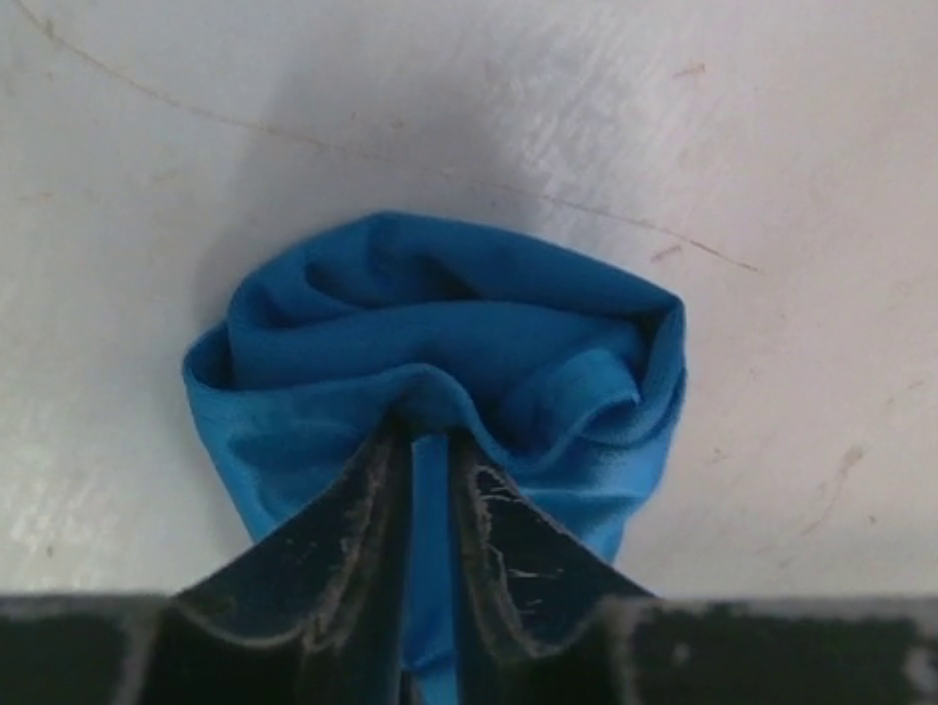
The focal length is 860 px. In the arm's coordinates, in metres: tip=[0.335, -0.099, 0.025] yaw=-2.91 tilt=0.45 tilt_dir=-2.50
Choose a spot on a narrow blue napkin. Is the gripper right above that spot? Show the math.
Narrow blue napkin: pixel (444, 320)
Spot straight below the gripper: (390, 393)
Error right in the picture ≈ 0.004 m
Error up in the picture ≈ 0.027 m
Picture right, in the arm's axes = (cos(yaw), sin(yaw)) = (cos(-2.91), sin(-2.91)) = (-0.973, -0.230)
Picture up, in the arm's axes = (-sin(yaw), cos(yaw)) = (0.230, -0.973)
Move = error right × picture right + error up × picture up = 0.004 × (-0.973, -0.230) + 0.027 × (0.230, -0.973) = (0.002, -0.027) m
Goal = tip + move = (0.335, -0.099) + (0.002, -0.027) = (0.337, -0.126) m
Length of the move = √(0.002² + (-0.027)²) = 0.027 m
Lined up (within 0.02 m)? 0.027 ≥ 0.02, so no
